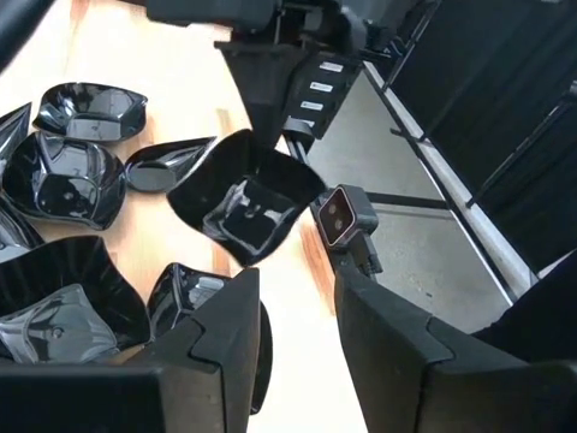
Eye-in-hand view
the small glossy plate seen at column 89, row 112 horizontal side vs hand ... left
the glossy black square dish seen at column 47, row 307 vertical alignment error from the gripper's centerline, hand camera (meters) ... 0.082 down
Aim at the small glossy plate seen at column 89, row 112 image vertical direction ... up
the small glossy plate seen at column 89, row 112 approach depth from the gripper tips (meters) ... 0.271
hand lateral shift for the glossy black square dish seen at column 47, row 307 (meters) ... 0.150 to the left
